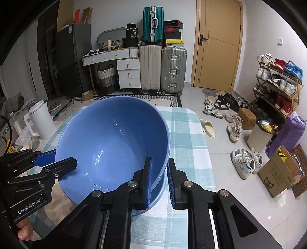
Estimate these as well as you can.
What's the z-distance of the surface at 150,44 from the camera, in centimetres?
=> Approximately 145.8 cm.
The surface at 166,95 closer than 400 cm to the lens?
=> Yep
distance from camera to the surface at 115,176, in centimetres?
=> 18.0 cm.
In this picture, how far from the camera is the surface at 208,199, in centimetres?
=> It's about 6.4 cm away.
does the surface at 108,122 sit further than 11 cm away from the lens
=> Yep
